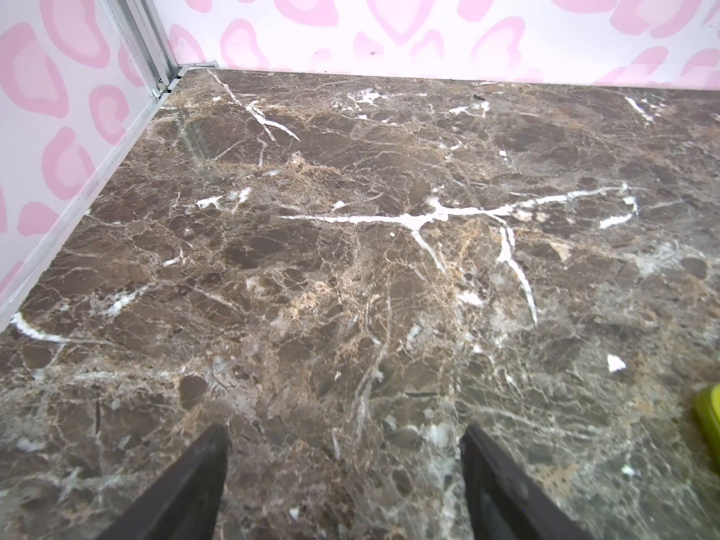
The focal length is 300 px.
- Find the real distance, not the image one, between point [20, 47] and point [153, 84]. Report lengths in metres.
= 0.144
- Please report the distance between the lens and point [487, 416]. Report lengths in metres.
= 0.163
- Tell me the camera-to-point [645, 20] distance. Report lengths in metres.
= 0.325
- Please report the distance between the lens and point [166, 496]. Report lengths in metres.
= 0.063
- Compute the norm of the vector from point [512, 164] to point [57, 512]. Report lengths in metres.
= 0.356
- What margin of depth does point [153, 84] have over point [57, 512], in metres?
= 0.237
